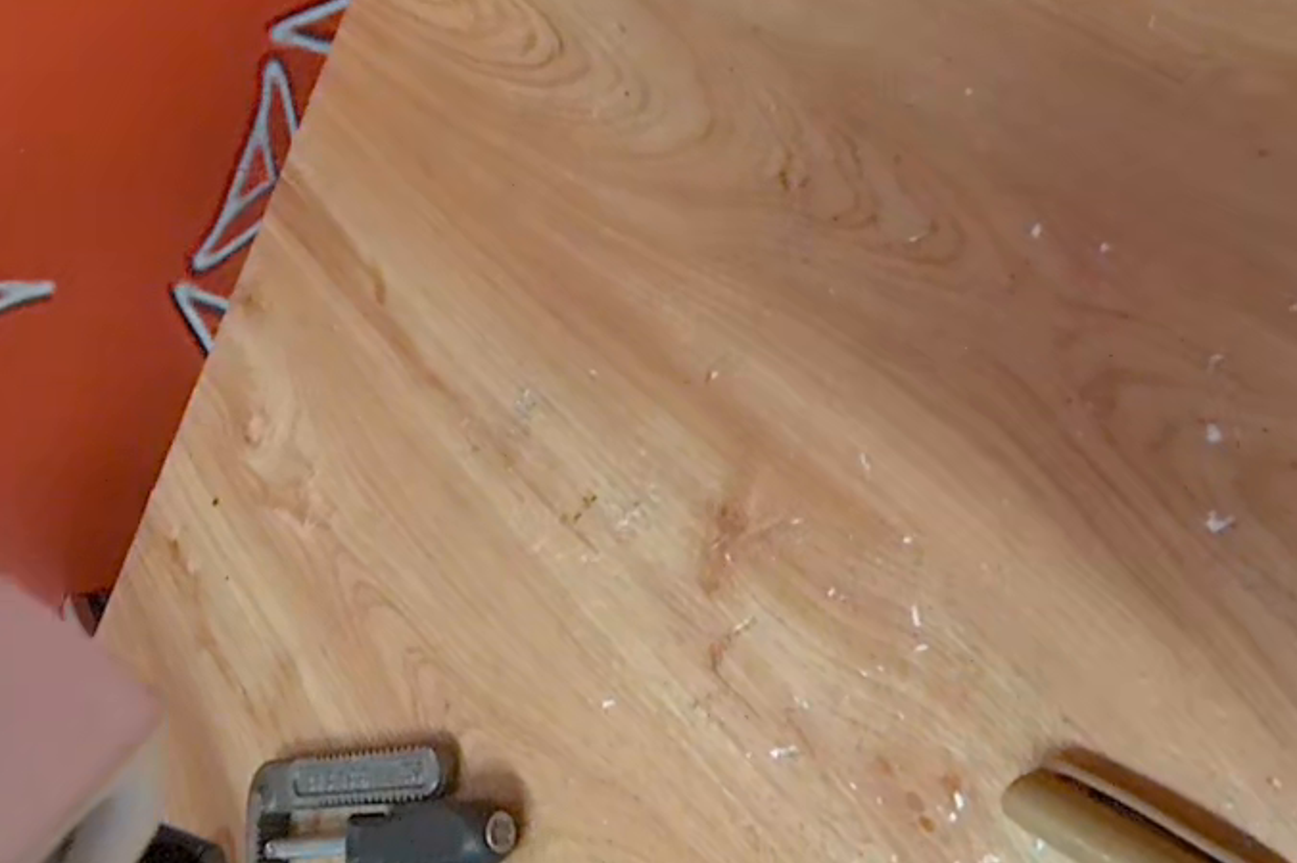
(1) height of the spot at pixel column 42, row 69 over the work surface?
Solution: 4.0 in
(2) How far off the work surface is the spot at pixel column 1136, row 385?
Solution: 0.0 in
